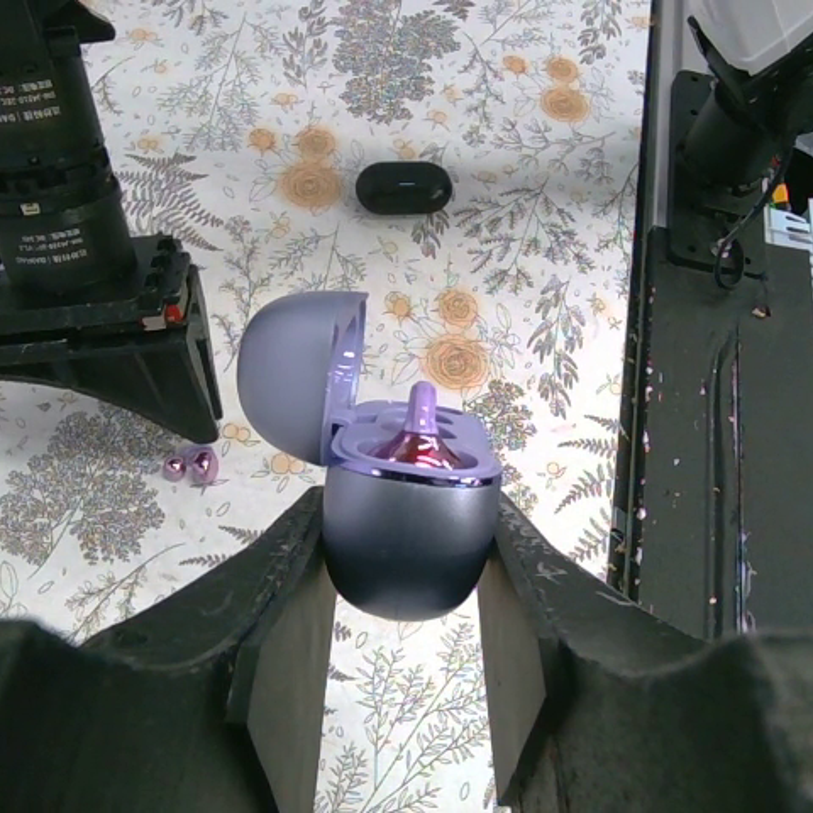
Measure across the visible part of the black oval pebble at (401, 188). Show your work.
Real span ≈ 6.5 cm
Edge pixels: (356, 188), (451, 188)
Span in the image = 451 − 356 = 95 px
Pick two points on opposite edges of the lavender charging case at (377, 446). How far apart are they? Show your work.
Real span ≈ 5.4 cm
Edge pixels: (298, 294), (460, 604)
Span in the image = √((460 − 298)² + (604 − 294)²) = 350 px
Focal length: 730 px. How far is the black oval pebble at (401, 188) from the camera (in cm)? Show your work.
Depth = focal length × real span / span in the image = 730 × 6.5 / 95 = 49.9 cm
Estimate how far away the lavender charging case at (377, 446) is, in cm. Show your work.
Depth = focal length × real span / span in the image = 730 × 5.4 / 350 = 11.3 cm
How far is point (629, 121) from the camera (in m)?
0.58
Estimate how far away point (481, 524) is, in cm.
10.9
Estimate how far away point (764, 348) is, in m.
0.49
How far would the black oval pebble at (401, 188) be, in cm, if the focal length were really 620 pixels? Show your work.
Depth = focal length × real span / span in the image = 620 × 6.5 / 95 = 42.4 cm
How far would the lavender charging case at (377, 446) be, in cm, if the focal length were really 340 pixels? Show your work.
Depth = focal length × real span / span in the image = 340 × 5.4 / 350 = 5.2 cm
